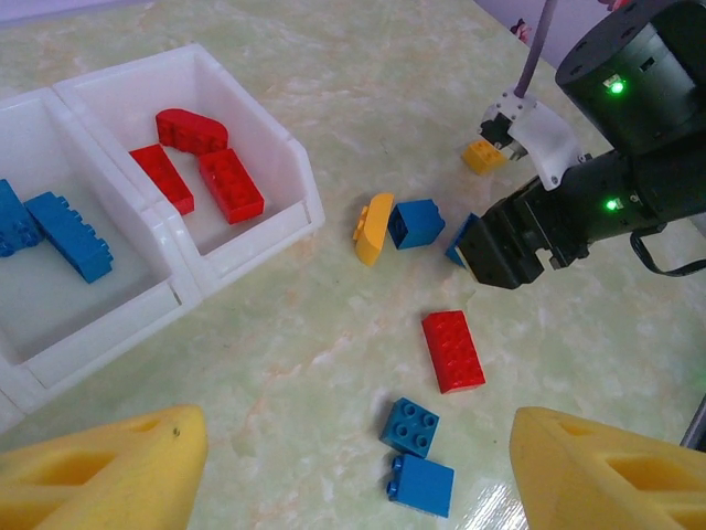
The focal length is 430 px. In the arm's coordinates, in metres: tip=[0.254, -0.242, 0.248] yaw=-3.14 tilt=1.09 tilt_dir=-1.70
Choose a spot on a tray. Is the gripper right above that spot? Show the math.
Tray: pixel (300, 210)
Where the gripper would land: (272, 489)
Gap right in the picture ≈ -0.005 m (as if seen from straight overhead; perspective puts the point's pixel right of the landing spot)
Gap up in the picture ≈ 0.199 m
Picture right, in the arm's axes = (cos(yaw), sin(yaw)) = (cos(-3.14), sin(-3.14)) = (-1.000, -0.002)
Picture up, in the arm's axes = (-sin(yaw), cos(yaw)) = (0.002, -1.000)
Move = gap right × picture right + gap up × picture up = -0.005 × (-1.000, -0.002) + 0.199 × (0.002, -1.000) = (0.005, -0.199) m
Target = tip + move = (0.254, -0.242) + (0.005, -0.199) = (0.259, -0.441) m
Distance to move = √(0.005² + (-0.199)²) = 0.199 m
Lined up (within 0.02 m)? 0.199 ≥ 0.02, so no
